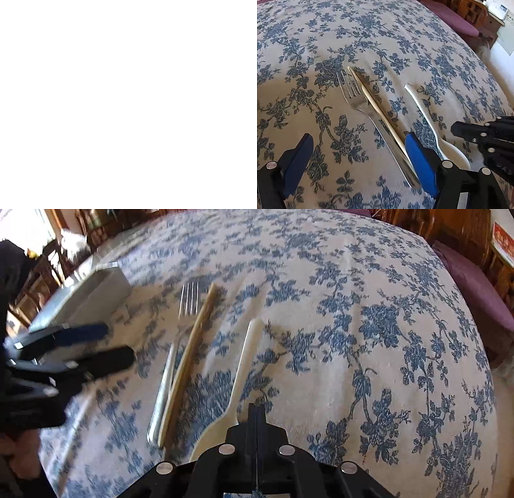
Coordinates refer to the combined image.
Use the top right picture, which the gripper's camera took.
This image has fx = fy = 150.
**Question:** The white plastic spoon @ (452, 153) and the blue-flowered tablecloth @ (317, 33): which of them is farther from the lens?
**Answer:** The blue-flowered tablecloth.

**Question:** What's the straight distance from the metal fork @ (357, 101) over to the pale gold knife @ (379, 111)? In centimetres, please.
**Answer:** 3.2 centimetres.

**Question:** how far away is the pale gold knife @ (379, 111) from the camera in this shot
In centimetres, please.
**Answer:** 18.9 centimetres.

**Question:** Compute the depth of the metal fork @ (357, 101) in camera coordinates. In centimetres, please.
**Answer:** 19.3 centimetres.

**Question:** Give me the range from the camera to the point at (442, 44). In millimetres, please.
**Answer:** 351 millimetres.

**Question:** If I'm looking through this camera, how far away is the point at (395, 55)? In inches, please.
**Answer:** 10.6 inches.

